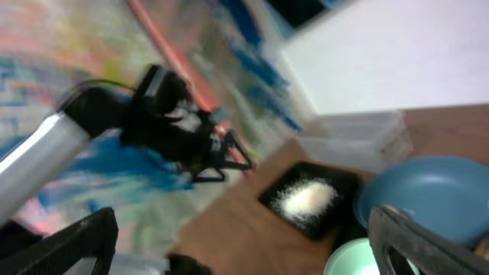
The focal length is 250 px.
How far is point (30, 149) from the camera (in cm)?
31.3
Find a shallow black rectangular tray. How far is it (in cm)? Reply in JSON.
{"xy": [344, 179], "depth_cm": 61.7}
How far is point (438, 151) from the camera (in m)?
0.528
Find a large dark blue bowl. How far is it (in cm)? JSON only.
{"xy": [435, 186], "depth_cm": 44.7}
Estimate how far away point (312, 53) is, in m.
0.950
